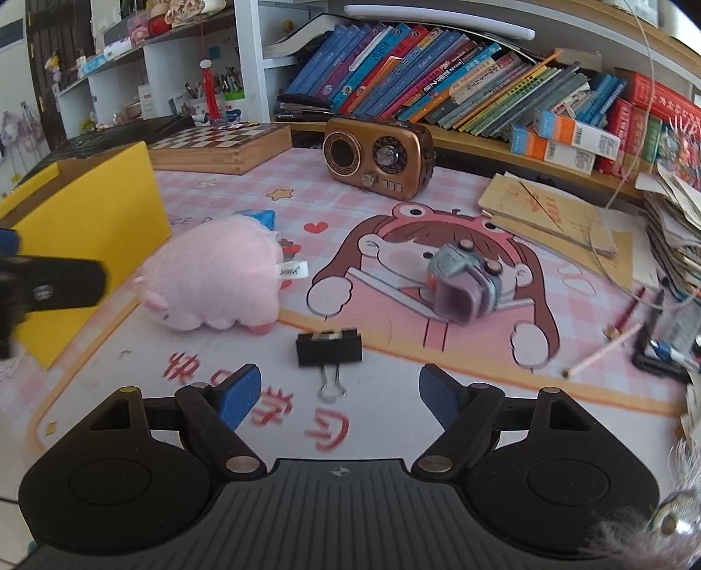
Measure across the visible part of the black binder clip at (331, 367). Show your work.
Actual span ≈ 4.5 cm
Opposite edges: (327, 330), (335, 402)
Span in pixels = √((335 − 327)² + (402 − 330)²) = 72 px
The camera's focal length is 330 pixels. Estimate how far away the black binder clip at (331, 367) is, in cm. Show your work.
Depth = focal length × actual span / span in pixels = 330 × 4.5 / 72 = 20.6 cm
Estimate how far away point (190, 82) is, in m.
0.750
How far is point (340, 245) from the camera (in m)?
0.309
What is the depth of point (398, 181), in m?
0.356
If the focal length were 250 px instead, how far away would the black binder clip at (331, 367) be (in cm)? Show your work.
Depth = focal length × actual span / span in pixels = 250 × 4.5 / 72 = 15.6 cm
